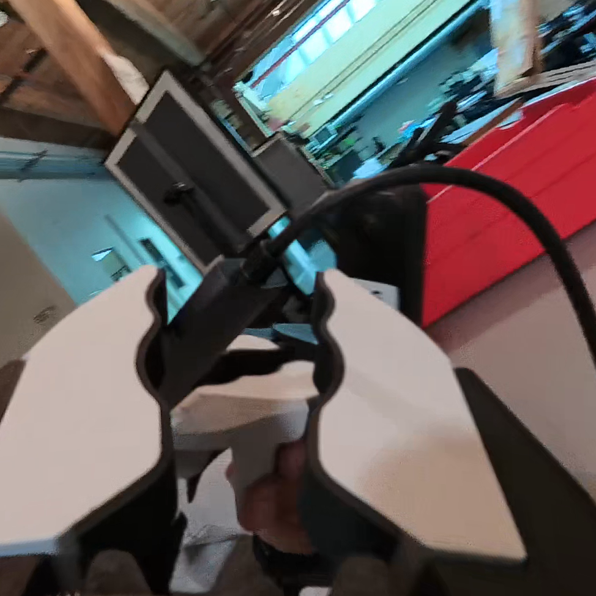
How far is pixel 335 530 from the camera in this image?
74mm

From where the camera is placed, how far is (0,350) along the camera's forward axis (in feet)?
13.444

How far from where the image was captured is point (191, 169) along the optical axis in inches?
33.74

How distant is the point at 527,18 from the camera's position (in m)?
1.061

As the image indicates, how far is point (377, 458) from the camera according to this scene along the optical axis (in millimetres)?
77

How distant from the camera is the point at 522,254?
47.7cm

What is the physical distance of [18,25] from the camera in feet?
11.757
